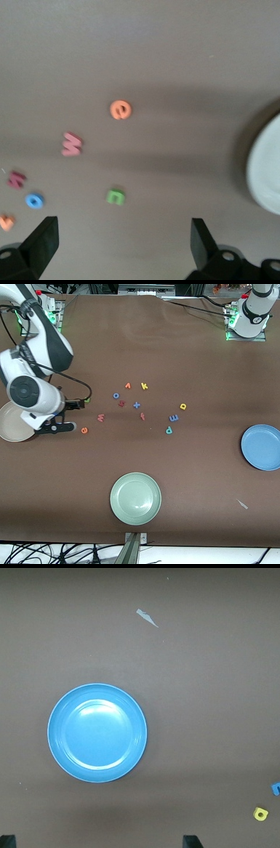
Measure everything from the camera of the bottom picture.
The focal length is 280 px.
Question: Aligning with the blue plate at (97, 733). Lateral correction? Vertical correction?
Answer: 3 centimeters left, then 3 centimeters up

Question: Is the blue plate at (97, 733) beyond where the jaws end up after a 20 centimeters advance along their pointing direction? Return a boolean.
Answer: true

